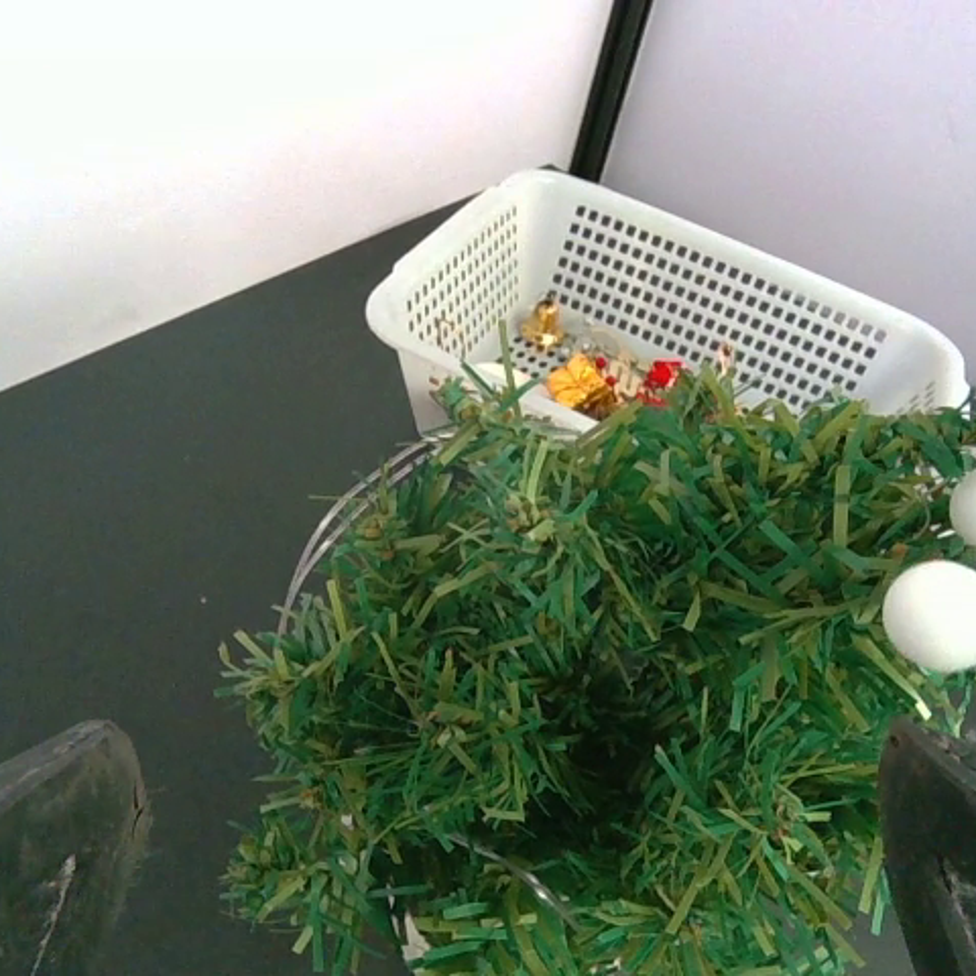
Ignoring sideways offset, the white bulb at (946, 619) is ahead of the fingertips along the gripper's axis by 21 mm.
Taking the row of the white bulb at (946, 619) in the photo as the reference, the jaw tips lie below it.
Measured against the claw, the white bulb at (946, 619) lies right.
